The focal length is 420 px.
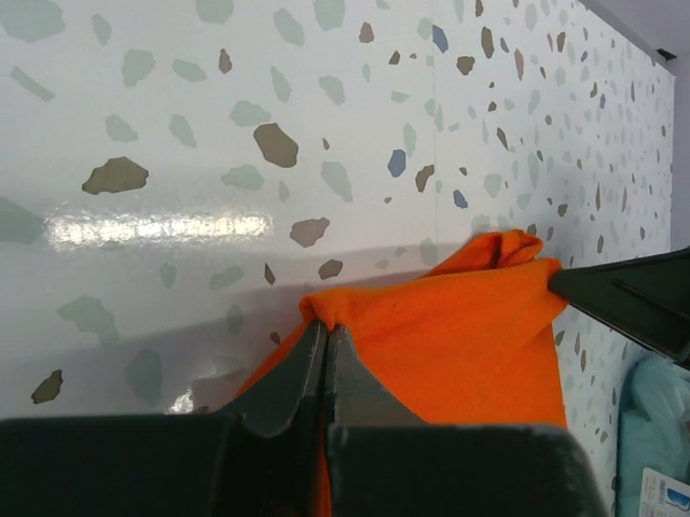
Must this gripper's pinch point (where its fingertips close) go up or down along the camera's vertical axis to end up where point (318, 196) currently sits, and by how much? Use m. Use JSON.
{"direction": "up", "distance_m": 0.053}

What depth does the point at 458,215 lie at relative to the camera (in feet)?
0.830

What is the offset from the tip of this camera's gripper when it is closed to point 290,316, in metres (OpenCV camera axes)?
(-0.018, -0.001, 0.030)

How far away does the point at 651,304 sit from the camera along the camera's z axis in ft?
0.793

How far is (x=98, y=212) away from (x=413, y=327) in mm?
133

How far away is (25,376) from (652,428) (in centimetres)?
52.7

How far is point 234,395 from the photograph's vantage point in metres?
0.163

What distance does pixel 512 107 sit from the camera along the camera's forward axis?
0.289m

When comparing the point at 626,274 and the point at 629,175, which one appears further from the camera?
the point at 629,175

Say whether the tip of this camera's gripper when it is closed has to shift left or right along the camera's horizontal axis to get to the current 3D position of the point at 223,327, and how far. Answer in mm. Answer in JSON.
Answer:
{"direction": "left", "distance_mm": 41}

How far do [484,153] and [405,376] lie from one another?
0.507ft

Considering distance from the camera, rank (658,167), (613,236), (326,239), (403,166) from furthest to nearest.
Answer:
(658,167) → (613,236) → (403,166) → (326,239)

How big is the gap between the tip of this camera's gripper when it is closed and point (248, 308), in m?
0.038

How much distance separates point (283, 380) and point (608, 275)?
0.781ft

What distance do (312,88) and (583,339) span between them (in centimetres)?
34.1

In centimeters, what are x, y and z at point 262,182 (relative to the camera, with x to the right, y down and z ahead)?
(-3.6, -3.2, 16.8)

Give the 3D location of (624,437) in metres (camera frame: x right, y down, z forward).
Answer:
(0.295, 0.190, 0.449)

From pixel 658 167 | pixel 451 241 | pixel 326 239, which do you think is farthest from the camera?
pixel 658 167

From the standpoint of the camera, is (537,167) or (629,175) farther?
(629,175)

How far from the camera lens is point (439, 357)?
206 mm

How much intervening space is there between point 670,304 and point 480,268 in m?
0.107

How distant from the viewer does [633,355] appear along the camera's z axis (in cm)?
48.4

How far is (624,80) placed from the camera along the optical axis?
431 millimetres

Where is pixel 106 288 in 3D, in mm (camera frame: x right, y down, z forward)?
(-79, 8, 133)

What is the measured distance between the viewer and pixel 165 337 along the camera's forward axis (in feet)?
0.478

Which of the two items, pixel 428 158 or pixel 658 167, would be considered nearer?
pixel 428 158

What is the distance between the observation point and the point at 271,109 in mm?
169
